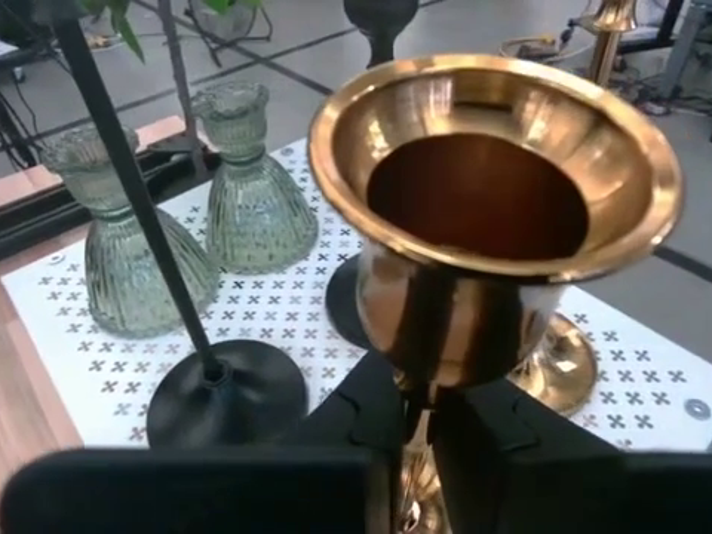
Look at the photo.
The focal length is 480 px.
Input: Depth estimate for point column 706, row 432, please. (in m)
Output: I'd say 0.193 m.
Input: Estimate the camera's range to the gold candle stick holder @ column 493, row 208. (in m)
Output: It's 0.084 m away.
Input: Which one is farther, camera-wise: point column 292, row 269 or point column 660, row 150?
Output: I think point column 292, row 269.
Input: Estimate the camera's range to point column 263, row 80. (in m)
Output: It's 3.051 m away.
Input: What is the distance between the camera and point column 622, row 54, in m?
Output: Estimated at 2.821 m.
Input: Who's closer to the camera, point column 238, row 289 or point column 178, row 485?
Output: Should be point column 178, row 485.
